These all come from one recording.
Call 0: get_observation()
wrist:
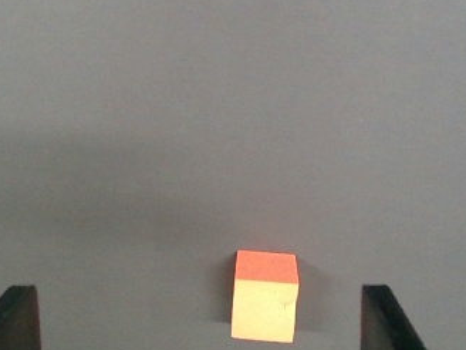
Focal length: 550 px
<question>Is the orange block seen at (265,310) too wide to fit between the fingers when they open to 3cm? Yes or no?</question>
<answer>Yes.</answer>
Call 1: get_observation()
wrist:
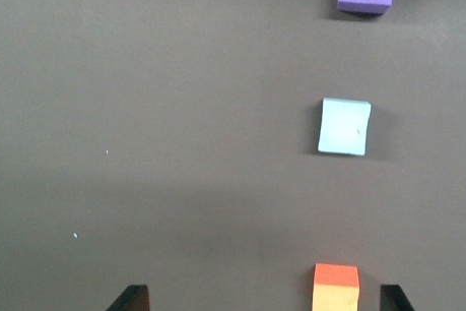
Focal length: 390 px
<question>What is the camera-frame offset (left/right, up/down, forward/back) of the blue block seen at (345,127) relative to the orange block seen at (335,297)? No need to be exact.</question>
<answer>1cm right / 22cm up / 2cm back.</answer>
